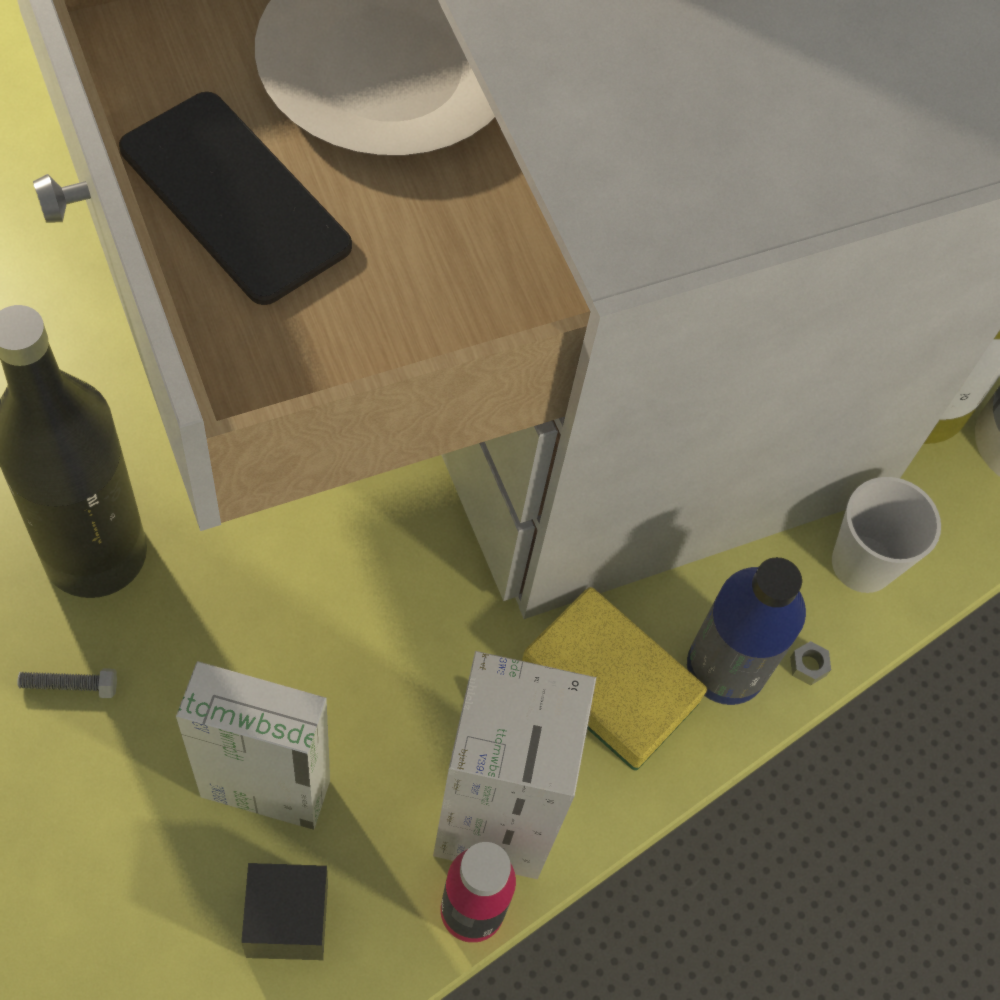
**Between the box @ (514,760) and the plate @ (370,73), how far is it in centimeters? Answer in JSON.**
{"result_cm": 45.0}

**how far is it the phone @ (235,197) to the cup @ (885,530)
Answer in centimeters. Answer in JSON.**
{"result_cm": 55.1}

**40 centimetres: is the phone @ (235,197) farther than that from the camera? Answer in JSON.**
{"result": true}

